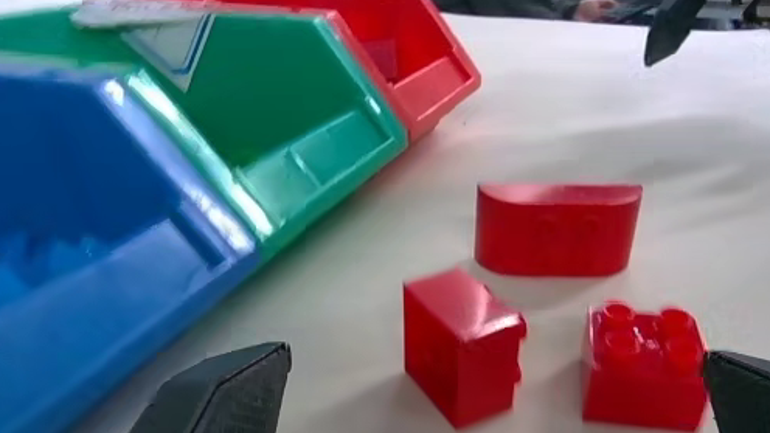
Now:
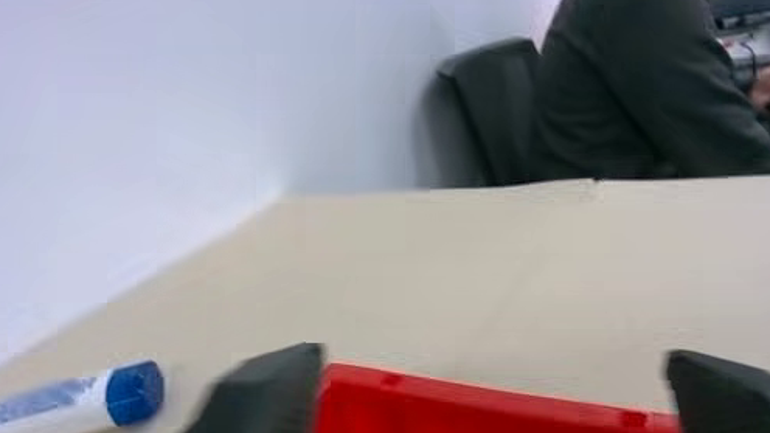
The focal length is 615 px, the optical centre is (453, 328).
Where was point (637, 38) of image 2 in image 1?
out of view
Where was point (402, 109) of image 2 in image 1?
out of view
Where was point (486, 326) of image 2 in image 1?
hidden
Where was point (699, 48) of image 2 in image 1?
out of view
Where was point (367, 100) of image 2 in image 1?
out of view
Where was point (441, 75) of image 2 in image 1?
out of view
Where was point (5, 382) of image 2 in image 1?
out of view
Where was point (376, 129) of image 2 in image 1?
out of view
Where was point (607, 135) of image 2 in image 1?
out of view
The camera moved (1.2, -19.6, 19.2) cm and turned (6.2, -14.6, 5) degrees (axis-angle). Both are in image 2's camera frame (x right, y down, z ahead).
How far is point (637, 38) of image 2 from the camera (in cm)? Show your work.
In image 1: out of view, so can't triangulate
Estimated depth ≈ 84.0 cm
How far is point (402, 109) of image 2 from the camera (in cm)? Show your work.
In image 1: out of view, so can't triangulate
Estimated depth ≈ 92.5 cm
